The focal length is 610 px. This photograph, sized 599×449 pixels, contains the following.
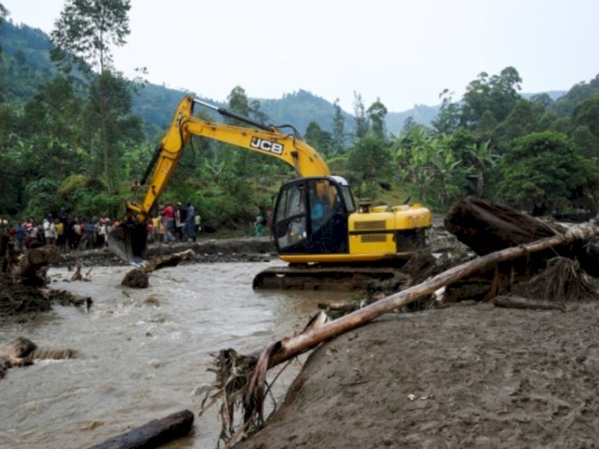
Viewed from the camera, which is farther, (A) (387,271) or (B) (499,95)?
(B) (499,95)

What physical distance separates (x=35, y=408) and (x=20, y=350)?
1734 mm

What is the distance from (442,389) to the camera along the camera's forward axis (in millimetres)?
3595

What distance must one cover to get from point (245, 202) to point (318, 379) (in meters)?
26.3

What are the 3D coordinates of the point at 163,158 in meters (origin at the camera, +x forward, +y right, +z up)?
(14.84, -3.32, 1.62)

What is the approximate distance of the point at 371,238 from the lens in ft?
37.6

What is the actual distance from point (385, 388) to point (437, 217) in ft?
119

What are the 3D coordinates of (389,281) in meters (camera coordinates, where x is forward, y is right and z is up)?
(9.20, 1.35, -0.86)

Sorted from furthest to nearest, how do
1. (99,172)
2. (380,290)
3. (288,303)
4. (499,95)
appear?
1. (499,95)
2. (99,172)
3. (288,303)
4. (380,290)

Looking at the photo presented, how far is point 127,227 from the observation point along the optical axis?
15.1m

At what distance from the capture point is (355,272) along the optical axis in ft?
37.8

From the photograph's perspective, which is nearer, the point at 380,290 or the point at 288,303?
the point at 380,290

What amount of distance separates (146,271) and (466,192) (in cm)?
3460

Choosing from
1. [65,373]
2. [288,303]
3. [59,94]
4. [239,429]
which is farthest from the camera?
[59,94]

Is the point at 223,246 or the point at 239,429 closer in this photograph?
the point at 239,429

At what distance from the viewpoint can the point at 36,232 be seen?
21557 mm

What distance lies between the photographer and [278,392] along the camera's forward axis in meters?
5.27

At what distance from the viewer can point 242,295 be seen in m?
12.2

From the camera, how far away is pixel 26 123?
40.6 m

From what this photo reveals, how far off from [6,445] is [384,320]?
3282 mm

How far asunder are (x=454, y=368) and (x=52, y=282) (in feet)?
41.9

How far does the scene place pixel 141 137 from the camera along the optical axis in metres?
36.7

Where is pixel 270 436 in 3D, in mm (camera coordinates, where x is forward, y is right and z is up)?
(3503, -166, -1223)
